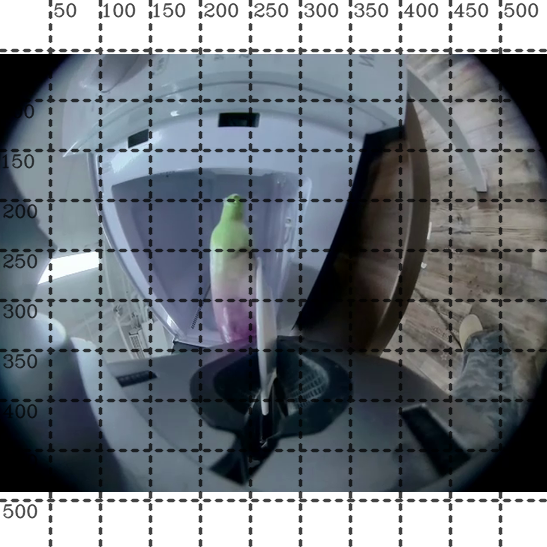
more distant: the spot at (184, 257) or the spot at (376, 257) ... the spot at (184, 257)
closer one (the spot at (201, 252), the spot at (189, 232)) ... the spot at (189, 232)
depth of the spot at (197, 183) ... 219 mm
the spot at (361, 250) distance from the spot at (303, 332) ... 145 mm
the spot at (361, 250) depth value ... 91 mm
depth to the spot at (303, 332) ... 186 mm
